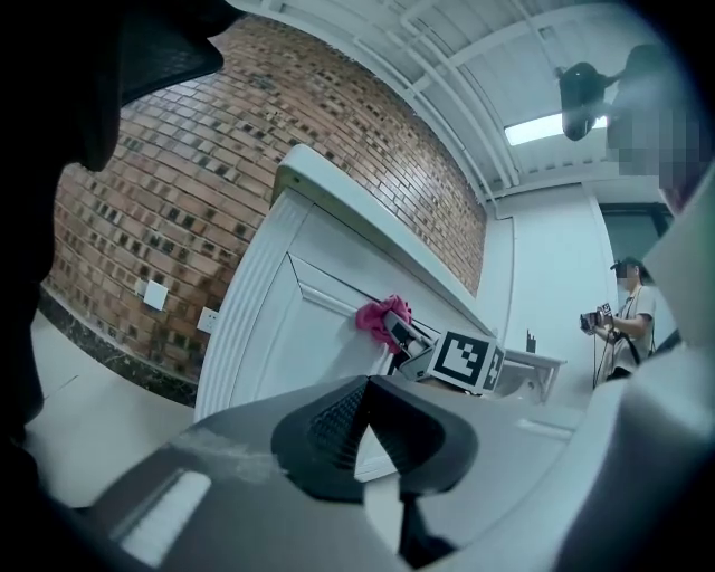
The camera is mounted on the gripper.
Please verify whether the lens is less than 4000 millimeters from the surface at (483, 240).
Yes
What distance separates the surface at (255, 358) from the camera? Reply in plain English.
Along the camera's viewing axis, the surface at (255, 358) is 208 millimeters out.
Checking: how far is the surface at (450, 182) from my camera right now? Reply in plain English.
The distance from the camera to the surface at (450, 182) is 1322 millimeters.
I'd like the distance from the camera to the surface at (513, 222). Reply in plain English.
By my estimate, the surface at (513, 222) is 1533 millimeters from the camera.
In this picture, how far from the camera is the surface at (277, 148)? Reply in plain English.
The camera is separated from the surface at (277, 148) by 583 millimeters.
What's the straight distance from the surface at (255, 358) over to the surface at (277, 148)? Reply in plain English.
The estimated distance from the surface at (277, 148) to the surface at (255, 358) is 852 millimeters.
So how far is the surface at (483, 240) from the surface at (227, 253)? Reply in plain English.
The actual distance between the surface at (483, 240) and the surface at (227, 253) is close to 2331 millimeters.
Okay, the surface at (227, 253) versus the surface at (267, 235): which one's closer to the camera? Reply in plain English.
Comparing the surface at (227, 253) with the surface at (267, 235), the nearer to the camera is the surface at (267, 235).
